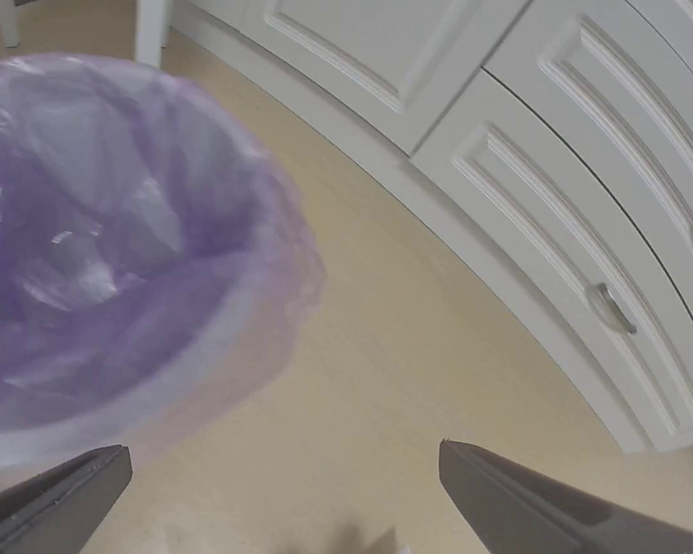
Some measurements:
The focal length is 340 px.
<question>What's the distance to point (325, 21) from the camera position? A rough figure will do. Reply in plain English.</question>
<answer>Seen from the camera, point (325, 21) lies at a depth of 45 cm.</answer>
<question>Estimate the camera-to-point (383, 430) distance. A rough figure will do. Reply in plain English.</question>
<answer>Point (383, 430) appears at a camera distance of 38 cm.</answer>
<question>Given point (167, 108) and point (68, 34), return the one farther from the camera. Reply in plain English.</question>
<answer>Comparing how far point (167, 108) and point (68, 34) are from the camera, the farther is point (68, 34).</answer>
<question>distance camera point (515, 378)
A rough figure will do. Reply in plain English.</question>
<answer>The range from the camera to point (515, 378) is 52 cm.</answer>
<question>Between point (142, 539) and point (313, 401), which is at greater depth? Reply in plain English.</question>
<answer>Looking at point (142, 539) and point (313, 401), the one further back is point (313, 401).</answer>
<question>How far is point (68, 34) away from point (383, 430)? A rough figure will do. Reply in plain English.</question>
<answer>Straight-line distance, point (68, 34) to point (383, 430): 92 cm.</answer>
